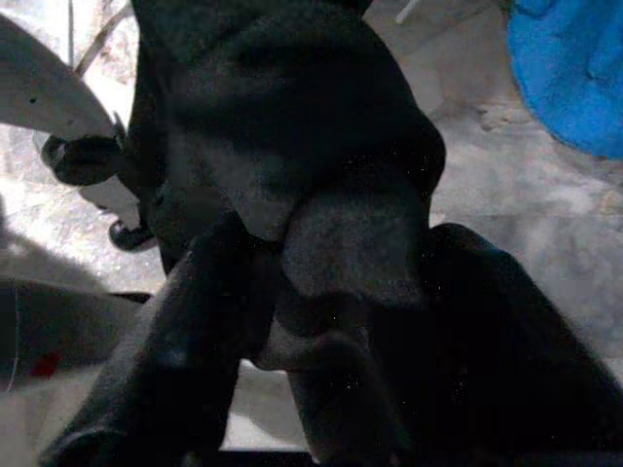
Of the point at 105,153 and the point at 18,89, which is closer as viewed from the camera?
the point at 18,89

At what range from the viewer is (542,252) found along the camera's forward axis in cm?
81.7

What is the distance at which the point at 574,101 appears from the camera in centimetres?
78.3

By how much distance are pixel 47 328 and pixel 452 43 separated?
3.355 ft

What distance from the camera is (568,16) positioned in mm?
706

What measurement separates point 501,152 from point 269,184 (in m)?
0.93

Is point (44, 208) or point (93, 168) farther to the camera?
point (44, 208)

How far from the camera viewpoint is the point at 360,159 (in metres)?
0.09

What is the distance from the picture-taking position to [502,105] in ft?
3.02

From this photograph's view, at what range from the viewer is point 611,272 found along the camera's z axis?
81.1 centimetres

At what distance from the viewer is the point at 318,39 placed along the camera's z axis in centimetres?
8.9

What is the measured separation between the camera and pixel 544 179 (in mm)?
867

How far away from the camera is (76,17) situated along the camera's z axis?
94.0 cm

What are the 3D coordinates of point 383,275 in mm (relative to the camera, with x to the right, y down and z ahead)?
(14, 10, 77)

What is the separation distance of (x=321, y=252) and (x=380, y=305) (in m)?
0.02

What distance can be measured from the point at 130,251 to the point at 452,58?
849 millimetres

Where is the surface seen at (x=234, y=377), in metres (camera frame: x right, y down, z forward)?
(-0.013, 0.025, 0.065)

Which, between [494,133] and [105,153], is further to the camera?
[494,133]

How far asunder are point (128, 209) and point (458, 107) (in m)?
0.74

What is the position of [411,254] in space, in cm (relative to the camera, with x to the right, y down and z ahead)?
(2.0, 0.5, 7.8)

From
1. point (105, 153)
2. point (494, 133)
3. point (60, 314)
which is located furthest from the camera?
point (494, 133)

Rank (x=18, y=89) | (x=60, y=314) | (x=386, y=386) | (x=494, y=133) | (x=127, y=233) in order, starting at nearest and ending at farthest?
(x=386, y=386) < (x=60, y=314) < (x=18, y=89) < (x=127, y=233) < (x=494, y=133)

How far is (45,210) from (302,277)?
2.836 ft
